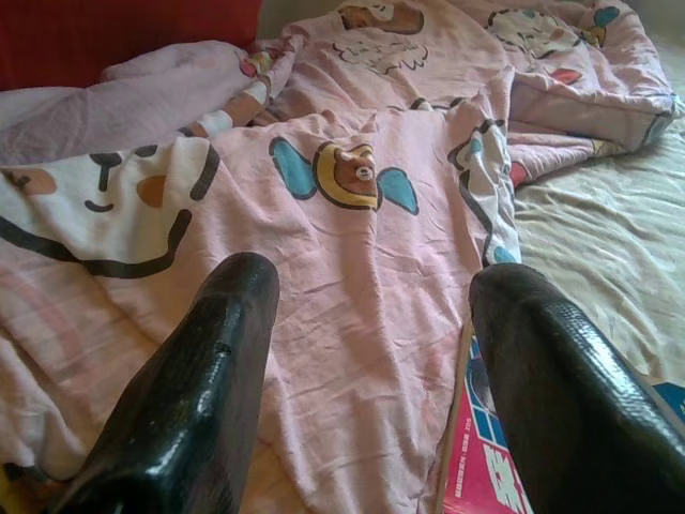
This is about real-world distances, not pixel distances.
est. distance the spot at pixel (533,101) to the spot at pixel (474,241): 301 mm
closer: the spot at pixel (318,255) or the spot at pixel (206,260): the spot at pixel (206,260)
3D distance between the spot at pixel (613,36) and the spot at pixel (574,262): 765 mm
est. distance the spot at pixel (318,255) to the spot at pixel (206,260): 80 mm
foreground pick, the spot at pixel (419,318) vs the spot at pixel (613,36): the spot at pixel (419,318)
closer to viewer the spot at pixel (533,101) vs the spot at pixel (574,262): the spot at pixel (574,262)
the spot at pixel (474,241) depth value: 377 mm
